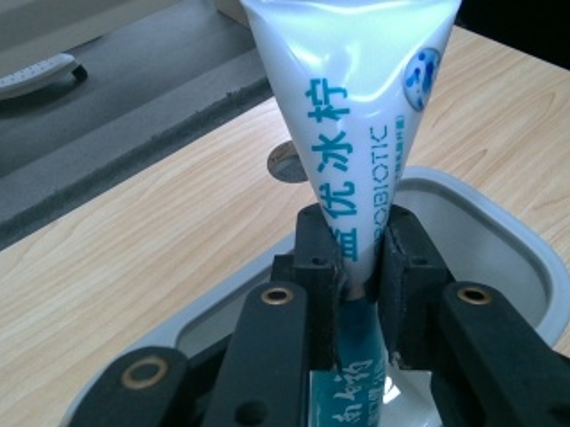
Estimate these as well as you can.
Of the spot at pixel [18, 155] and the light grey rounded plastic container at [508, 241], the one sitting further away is the spot at pixel [18, 155].
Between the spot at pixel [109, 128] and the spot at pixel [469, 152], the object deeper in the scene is the spot at pixel [109, 128].
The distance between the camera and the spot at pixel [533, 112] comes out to 12.0 inches.
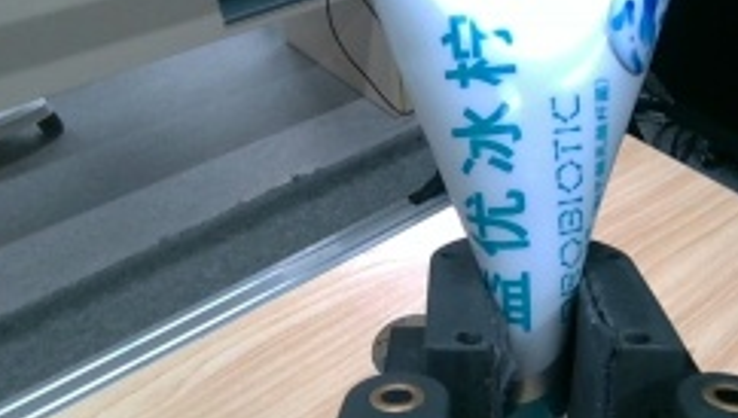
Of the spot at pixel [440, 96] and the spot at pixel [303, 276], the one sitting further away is the spot at pixel [303, 276].
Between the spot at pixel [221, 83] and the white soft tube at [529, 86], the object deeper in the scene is the spot at pixel [221, 83].
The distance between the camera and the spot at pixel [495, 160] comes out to 3.1 inches.
